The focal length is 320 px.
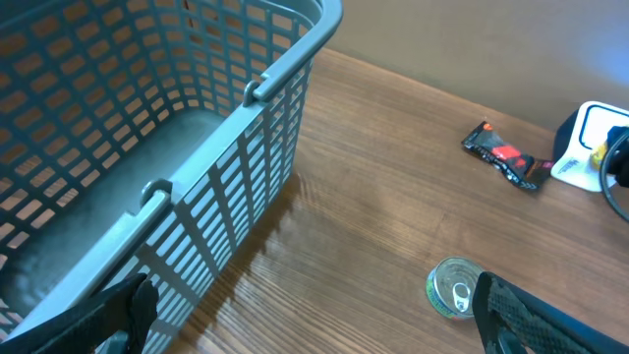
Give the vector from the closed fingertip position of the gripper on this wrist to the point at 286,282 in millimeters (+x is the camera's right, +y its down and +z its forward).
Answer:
(-37, 106, 330)

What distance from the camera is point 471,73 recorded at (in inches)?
24.51

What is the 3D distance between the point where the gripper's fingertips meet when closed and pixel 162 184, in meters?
0.121

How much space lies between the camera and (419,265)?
448 mm

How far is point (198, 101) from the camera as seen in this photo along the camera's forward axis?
0.525 m

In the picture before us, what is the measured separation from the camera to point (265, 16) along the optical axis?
35.5 centimetres

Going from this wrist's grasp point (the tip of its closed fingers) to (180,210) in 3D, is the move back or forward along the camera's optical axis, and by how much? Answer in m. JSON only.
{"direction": "forward", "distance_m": 0.127}

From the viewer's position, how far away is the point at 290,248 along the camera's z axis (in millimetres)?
453

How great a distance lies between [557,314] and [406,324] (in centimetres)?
37.7

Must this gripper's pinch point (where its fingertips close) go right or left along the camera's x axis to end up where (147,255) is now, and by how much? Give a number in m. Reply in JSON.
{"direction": "left", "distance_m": 0.109}

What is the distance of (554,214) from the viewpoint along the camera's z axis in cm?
50.7

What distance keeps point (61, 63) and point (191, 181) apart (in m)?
0.298

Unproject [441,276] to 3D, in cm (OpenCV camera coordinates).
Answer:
(16.3, 12.7, 40.8)

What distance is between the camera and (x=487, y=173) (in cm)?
54.5

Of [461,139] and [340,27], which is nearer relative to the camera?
[461,139]

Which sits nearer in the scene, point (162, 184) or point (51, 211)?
point (162, 184)

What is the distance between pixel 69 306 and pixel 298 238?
13.09 inches

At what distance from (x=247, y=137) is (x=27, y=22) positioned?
0.264 metres

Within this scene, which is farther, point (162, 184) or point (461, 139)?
point (461, 139)

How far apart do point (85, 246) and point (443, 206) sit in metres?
0.513

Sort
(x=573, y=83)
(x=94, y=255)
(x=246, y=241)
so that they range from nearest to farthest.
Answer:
1. (x=94, y=255)
2. (x=246, y=241)
3. (x=573, y=83)

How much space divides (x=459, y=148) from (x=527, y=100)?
7.14 inches

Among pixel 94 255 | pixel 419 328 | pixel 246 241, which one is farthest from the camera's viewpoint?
pixel 246 241

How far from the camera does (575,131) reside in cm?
51.5

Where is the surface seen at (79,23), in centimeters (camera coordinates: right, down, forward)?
(-26.5, -17.4, 35.3)

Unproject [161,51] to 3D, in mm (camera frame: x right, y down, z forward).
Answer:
(-219, -180, 451)

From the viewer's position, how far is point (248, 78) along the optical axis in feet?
1.446
